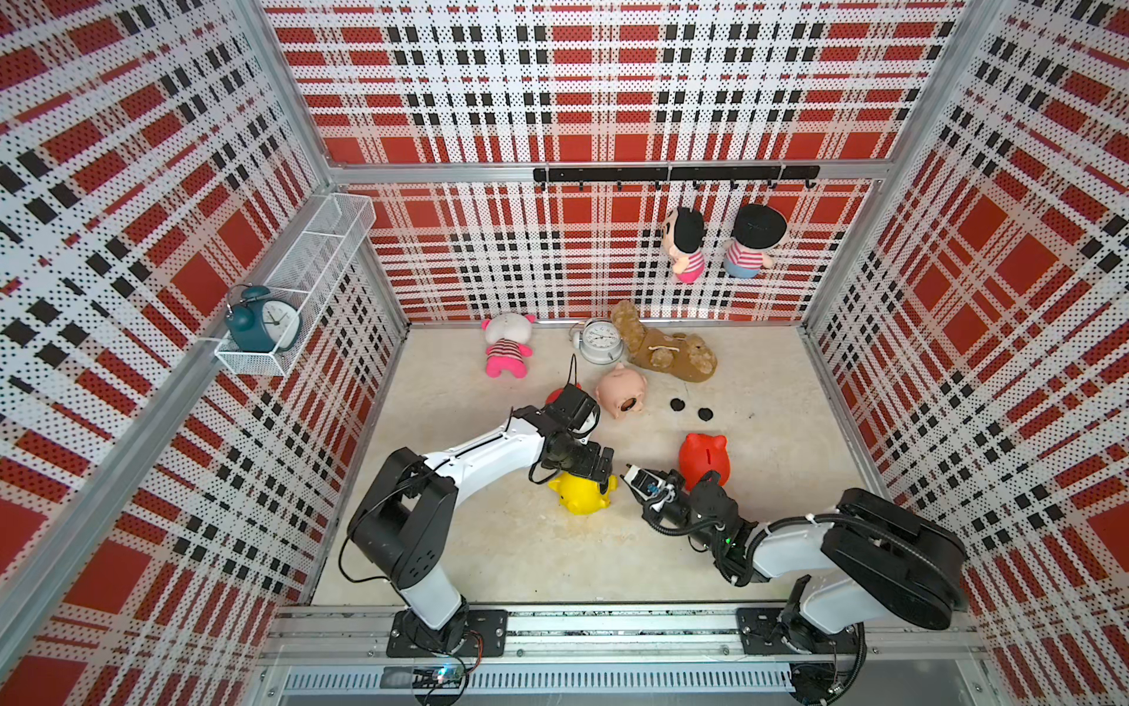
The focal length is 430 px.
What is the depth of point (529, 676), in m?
0.715
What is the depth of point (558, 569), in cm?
82.0
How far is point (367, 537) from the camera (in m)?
0.471
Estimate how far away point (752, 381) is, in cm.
110.1
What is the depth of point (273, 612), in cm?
76.9
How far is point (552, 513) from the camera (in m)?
0.891
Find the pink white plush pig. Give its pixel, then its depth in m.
(507, 335), 1.131 m
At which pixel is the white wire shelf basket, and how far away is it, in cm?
(267, 320), 65.0 cm
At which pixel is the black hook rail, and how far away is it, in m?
(540, 176), 0.903 m
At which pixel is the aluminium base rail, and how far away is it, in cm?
(552, 652), 74.8 cm
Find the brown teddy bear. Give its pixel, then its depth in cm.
(681, 356), 104.4 cm
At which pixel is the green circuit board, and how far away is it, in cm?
(424, 675), 73.2 cm
